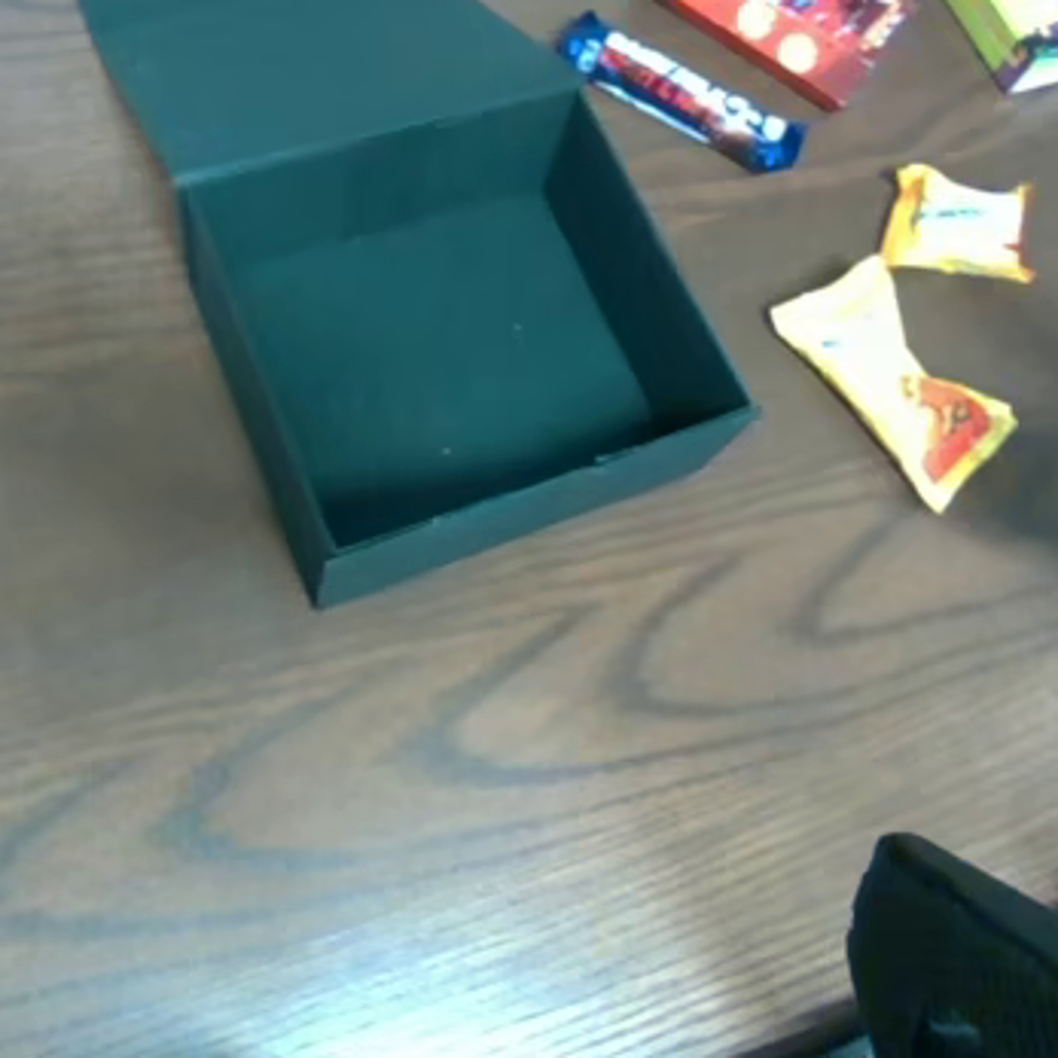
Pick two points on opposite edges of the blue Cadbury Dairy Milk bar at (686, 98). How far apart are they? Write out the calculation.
True size ≈ 14.7 cm
Endpoints: (563, 33), (797, 157)
Size in pixels = sqrt((797 - 563)^2 + (157 - 33)^2) = 265 px
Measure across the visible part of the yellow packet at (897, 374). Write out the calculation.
True size ≈ 12.1 cm
Endpoints: (821, 287), (978, 466)
Size in pixels = sqrt((978 - 821)^2 + (466 - 287)^2) = 238 px
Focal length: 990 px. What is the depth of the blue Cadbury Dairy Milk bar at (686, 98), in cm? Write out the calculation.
Depth = focal length * true size / size in pixels = 990 * 14.7 / 265 = 54.9 cm
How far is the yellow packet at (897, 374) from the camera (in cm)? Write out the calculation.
Depth = focal length * true size / size in pixels = 990 * 12.1 / 238 = 50.3 cm
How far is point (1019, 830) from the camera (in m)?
0.46
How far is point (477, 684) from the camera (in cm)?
45.0
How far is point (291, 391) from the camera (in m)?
0.48
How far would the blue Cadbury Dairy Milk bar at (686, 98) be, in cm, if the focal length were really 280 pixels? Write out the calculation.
Depth = focal length * true size / size in pixels = 280 * 14.7 / 265 = 15.5 cm
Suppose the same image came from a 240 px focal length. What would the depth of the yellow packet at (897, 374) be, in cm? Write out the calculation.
Depth = focal length * true size / size in pixels = 240 * 12.1 / 238 = 12.2 cm
